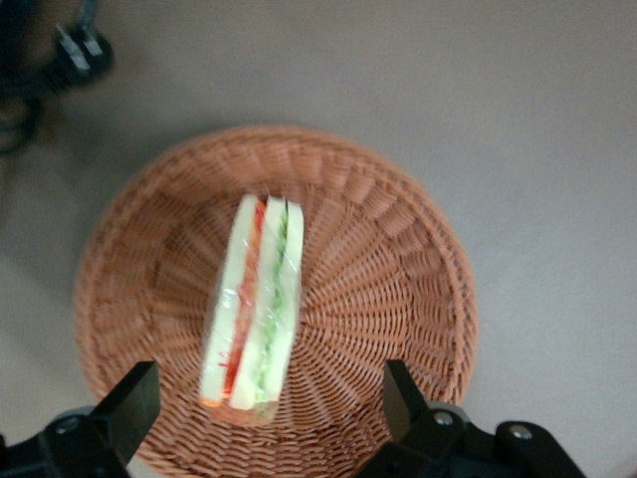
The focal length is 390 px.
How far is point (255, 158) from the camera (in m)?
0.276
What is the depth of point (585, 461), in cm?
35.2
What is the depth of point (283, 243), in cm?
27.1
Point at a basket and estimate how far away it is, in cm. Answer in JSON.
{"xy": [388, 283], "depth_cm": 31.3}
